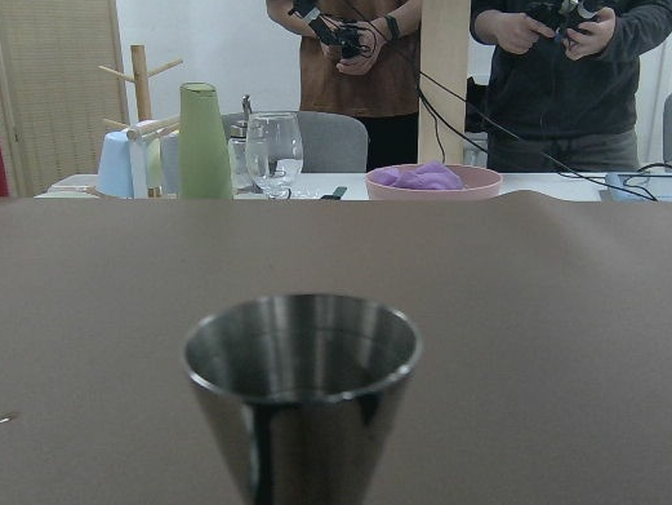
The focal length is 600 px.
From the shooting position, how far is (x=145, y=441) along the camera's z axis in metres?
0.279

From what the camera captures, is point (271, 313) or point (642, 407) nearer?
point (271, 313)

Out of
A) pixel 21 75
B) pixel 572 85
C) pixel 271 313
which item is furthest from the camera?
pixel 21 75

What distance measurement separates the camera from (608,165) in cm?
157.9

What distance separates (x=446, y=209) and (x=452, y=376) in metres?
0.361

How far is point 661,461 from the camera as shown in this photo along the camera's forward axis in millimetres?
257

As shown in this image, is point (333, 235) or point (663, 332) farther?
point (333, 235)

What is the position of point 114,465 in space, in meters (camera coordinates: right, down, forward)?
(-0.097, 0.094, 0.262)

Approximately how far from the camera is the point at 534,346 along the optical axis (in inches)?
14.09

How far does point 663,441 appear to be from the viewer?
10.64 inches

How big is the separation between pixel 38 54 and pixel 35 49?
0.052 ft

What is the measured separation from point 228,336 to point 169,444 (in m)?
0.164

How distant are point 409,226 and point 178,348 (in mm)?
303

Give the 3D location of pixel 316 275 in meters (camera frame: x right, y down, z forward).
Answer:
(-0.015, 0.019, 0.478)

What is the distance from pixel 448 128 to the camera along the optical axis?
125.3 centimetres

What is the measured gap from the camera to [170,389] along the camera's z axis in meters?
0.320

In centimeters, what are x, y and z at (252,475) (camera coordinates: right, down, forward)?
(-1.6, 4.4, 11.7)

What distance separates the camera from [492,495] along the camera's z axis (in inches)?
9.45

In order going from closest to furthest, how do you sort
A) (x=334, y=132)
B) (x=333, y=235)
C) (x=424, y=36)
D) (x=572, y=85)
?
(x=333, y=235)
(x=424, y=36)
(x=334, y=132)
(x=572, y=85)

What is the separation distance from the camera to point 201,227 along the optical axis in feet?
2.002

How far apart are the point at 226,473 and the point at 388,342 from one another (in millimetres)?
157

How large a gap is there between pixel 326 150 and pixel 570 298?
3.446 feet
